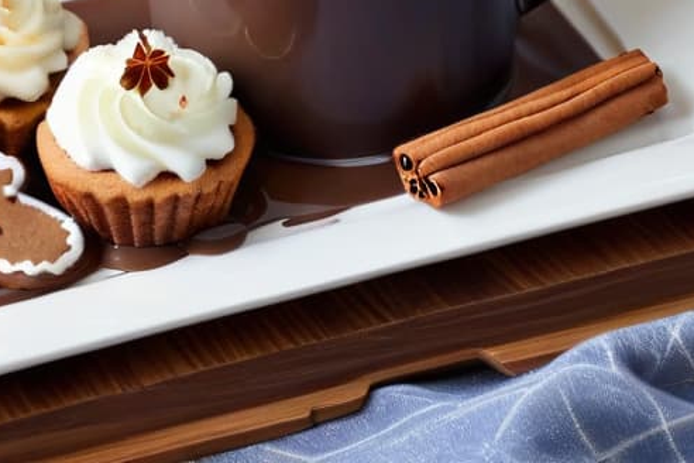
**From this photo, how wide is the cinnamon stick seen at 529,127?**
15 mm

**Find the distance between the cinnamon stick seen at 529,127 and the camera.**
652 mm

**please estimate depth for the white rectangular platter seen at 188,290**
624 mm

